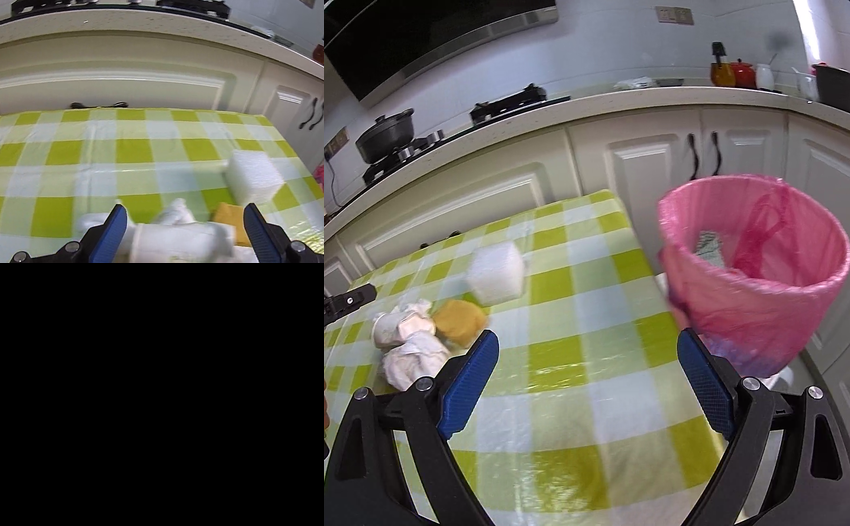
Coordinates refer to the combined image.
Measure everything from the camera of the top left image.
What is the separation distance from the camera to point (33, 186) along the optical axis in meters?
0.228

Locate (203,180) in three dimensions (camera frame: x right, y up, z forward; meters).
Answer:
(0.060, -0.071, 0.277)

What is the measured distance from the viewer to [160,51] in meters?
0.373

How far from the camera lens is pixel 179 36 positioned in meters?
0.355

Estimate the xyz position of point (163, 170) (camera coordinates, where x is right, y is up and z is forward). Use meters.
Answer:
(0.002, -0.056, 0.284)

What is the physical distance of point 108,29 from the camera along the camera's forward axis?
0.309 m

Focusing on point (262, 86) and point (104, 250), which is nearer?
point (104, 250)

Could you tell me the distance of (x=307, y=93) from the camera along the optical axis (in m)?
0.486

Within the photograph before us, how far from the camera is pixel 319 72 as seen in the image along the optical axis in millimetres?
407

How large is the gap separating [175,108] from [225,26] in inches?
8.51

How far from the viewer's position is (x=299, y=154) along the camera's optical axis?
2.193ft

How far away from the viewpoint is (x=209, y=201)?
0.809 feet

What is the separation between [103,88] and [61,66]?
0.106 meters

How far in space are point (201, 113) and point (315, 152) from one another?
2.148 ft

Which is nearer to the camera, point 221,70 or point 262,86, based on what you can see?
point 221,70

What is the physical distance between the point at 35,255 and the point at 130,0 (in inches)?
18.99

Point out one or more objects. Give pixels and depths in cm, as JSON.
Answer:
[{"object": "white paper cup", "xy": [176, 250], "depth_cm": 13.6}, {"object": "green-checked table", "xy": [57, 171], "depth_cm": 25.6}, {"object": "white foam block", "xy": [252, 177], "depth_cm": 22.4}, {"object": "yellow sponge", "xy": [231, 219], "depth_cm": 19.5}]

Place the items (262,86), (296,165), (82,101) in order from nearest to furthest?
(296,165) → (82,101) → (262,86)
